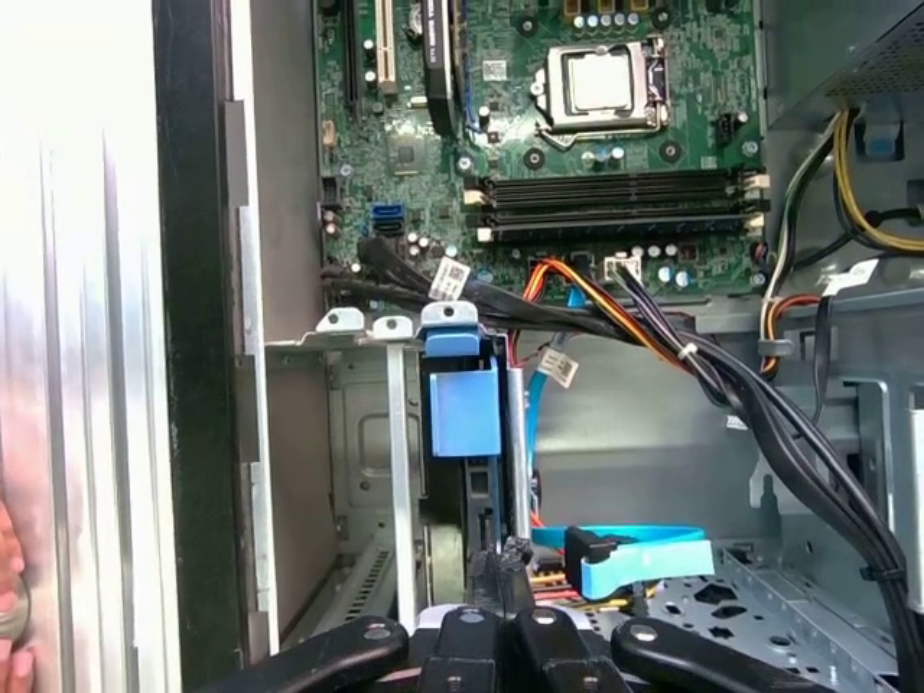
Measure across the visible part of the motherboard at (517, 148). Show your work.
True size ≈ 24.3 cm
Edge pixels: (321, 148), (761, 148)
Size in the image = 761 - 321 = 440 px
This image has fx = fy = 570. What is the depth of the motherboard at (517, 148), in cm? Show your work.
Distance from the camera = focal length × true size / size in the image = 570 × 24.3 / 440 = 31.5 cm
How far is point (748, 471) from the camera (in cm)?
32.8
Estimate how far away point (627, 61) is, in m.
0.311
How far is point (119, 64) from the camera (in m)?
0.345
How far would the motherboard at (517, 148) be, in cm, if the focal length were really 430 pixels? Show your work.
Distance from the camera = focal length × true size / size in the image = 430 × 24.3 / 440 = 23.7 cm
